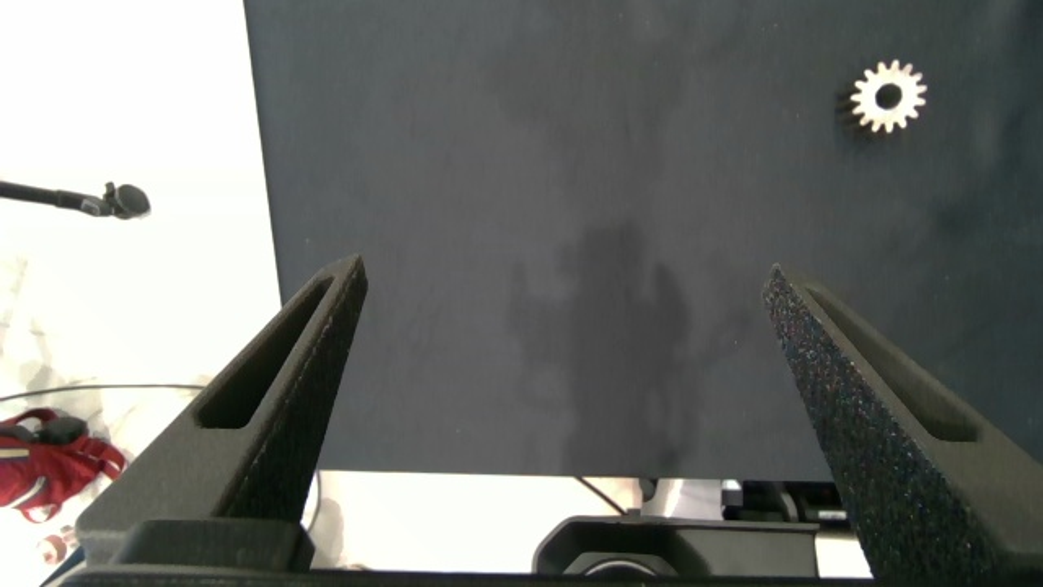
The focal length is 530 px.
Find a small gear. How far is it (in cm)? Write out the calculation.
Pixel: (885, 98)
Opposite edges: (857, 93), (925, 100)
Apparent size = sqrt((925 - 857)^2 + (100 - 93)^2) = 68 px
Physical size ≈ 4.0 cm
Depth = focal length * physical size / apparent size = 530 * 4.0 / 68 = 31.2 cm
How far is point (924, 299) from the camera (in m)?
0.36
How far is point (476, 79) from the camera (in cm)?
38.7
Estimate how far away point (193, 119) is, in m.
0.43
